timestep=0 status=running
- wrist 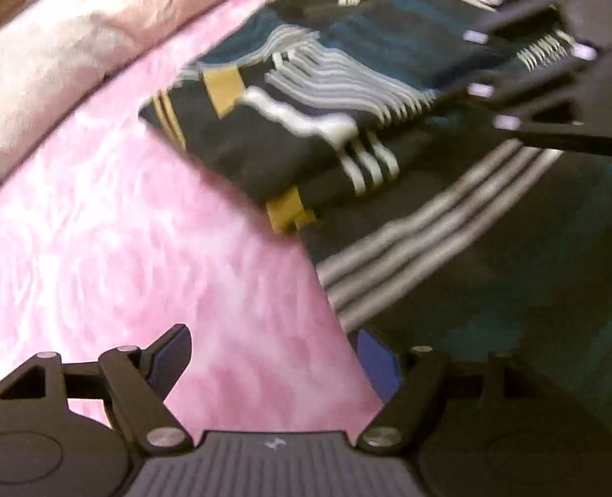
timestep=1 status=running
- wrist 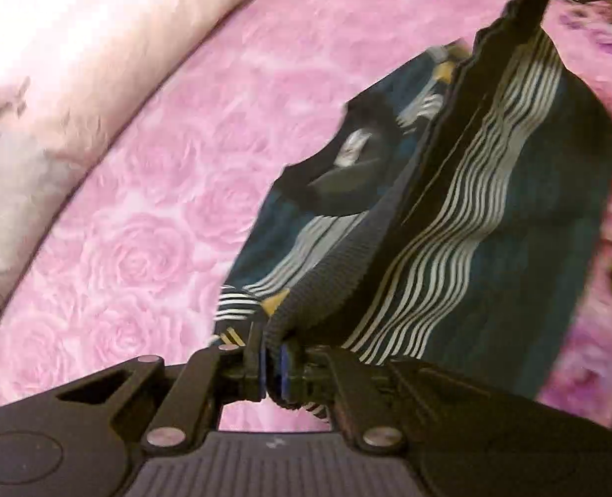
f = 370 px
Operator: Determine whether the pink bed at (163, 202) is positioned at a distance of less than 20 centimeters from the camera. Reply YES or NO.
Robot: NO.
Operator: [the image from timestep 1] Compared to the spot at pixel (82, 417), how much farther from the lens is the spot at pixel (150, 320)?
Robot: About 29.6 centimeters.
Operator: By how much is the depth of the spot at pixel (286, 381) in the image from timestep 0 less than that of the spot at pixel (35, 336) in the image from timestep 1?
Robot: 17.9 centimeters.
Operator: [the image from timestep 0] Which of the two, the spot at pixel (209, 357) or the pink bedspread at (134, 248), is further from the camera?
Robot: The pink bedspread at (134, 248).
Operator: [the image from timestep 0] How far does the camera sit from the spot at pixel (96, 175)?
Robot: About 27.6 centimeters.
